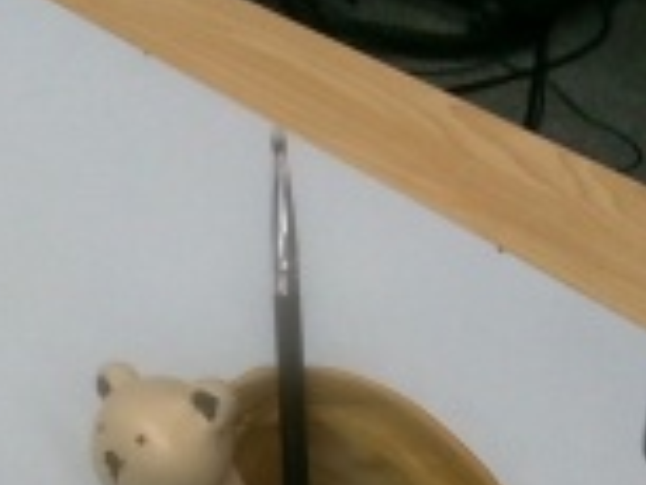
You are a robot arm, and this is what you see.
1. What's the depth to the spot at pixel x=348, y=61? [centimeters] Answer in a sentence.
From the lens, the spot at pixel x=348, y=61 is about 48.3 centimeters away.
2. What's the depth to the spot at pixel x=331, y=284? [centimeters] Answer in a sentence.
From the lens, the spot at pixel x=331, y=284 is about 33.4 centimeters away.
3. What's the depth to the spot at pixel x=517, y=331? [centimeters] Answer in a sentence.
From the lens, the spot at pixel x=517, y=331 is about 32.4 centimeters away.
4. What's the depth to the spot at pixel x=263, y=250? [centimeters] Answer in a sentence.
From the lens, the spot at pixel x=263, y=250 is about 34.5 centimeters away.
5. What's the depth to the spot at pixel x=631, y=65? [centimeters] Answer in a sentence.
From the lens, the spot at pixel x=631, y=65 is about 166.1 centimeters away.
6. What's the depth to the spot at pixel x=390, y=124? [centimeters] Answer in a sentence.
From the lens, the spot at pixel x=390, y=124 is about 44.4 centimeters away.
